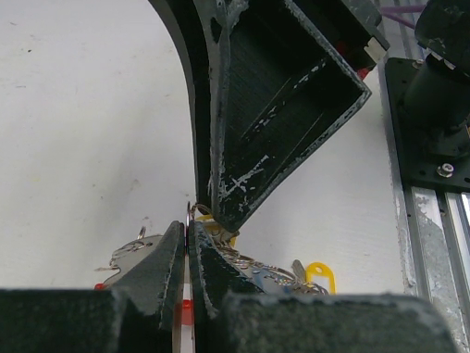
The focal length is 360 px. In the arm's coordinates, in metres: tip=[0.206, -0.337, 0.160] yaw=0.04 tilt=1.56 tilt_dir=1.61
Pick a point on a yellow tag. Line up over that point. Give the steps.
Yellow tag: at (316, 270)
Going straight down, the gripper lands at: (193, 336)
Gap right in the image ≈ 0.098 m
Gap up in the image ≈ 0.051 m
Image right, in the arm's axes = (cos(yaw), sin(yaw)) = (cos(0.04), sin(0.04)) = (0.999, 0.040)
Image up, in the arm's axes = (-sin(yaw), cos(yaw)) = (-0.040, 0.999)
Move = gap right × image right + gap up × image up = 0.098 × (0.999, 0.040) + 0.051 × (-0.040, 0.999) = (0.096, 0.055) m
New position = tip + move = (0.206, -0.337) + (0.096, 0.055) = (0.302, -0.282) m
Length of the move = √(0.096² + 0.055²) = 0.111 m
Lined up to begin with (within 0.02 m)? 0.111 ≥ 0.02, so no
